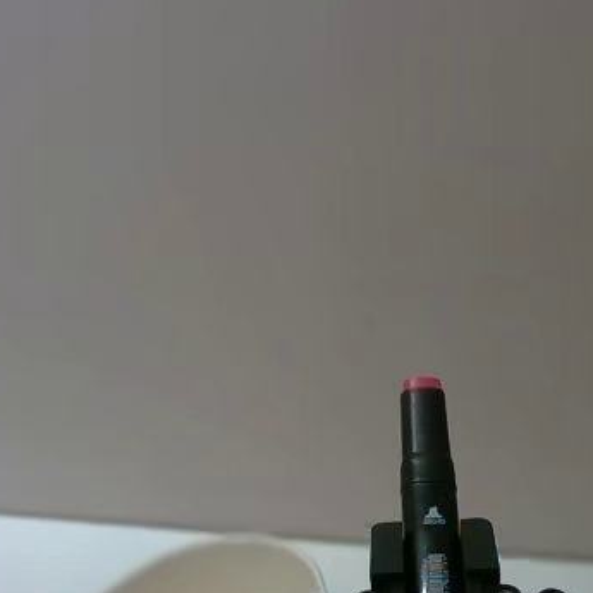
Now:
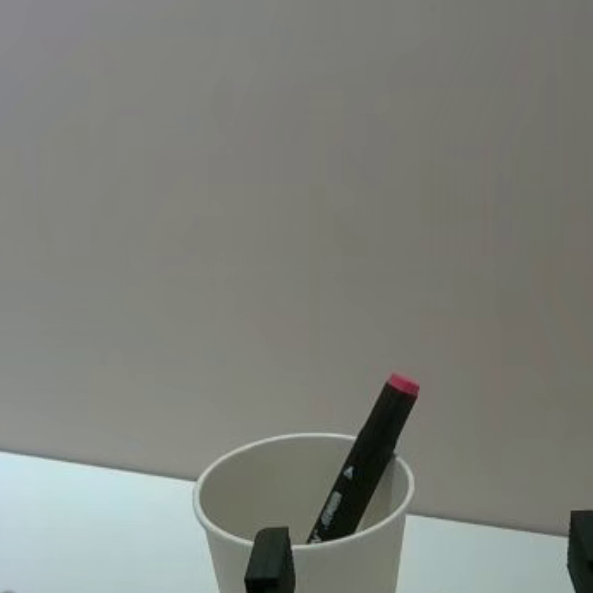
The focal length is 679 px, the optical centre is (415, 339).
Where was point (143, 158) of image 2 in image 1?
[37, 201]
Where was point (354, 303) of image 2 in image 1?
[296, 333]
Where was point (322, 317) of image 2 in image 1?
[265, 351]
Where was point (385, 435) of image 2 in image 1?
moved
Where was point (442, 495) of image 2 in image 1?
hidden
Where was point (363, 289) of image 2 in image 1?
[303, 317]
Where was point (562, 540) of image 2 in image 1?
[568, 565]
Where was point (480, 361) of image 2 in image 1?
[446, 384]
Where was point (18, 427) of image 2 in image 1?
out of view
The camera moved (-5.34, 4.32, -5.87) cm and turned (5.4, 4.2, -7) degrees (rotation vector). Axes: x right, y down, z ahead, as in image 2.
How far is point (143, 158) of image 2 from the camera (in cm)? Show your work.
Match in image 1: (37, 201)
Lens distortion: small
Corrected for the turn = (37, 201) rotated by (-5.4, -4.2, 7) degrees = (-7, 213)
Shift in x = -7 − 143 = -150 px
Pixels from centre = -7 − 415 = -422 px
Depth = (focal length × move right − pixels from centre × move ahead) / shift = (679 × (-5.34) − (-422) × (-5.87)) / (-150) = (-3625.86 − 2477.14) / (-150) = -6103 / (-150) = 40.7 cm
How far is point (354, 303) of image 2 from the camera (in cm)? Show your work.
Match in image 1: (296, 333)
Lens distortion: small
Corrected for the turn = (296, 333) rotated by (-5.4, -4.2, 7) degrees = (241, 380)
Shift in x = 241 − 354 = -113 px
Pixels from centre = 241 − 415 = -174 px
Depth = (focal length × move right − pixels from centre × move ahead) / shift = (679 × (-5.34) − (-174) × (-5.87)) / (-113) = (-3625.86 − 1021.38) / (-113) = -4647.24 / (-113) = 41.1 cm
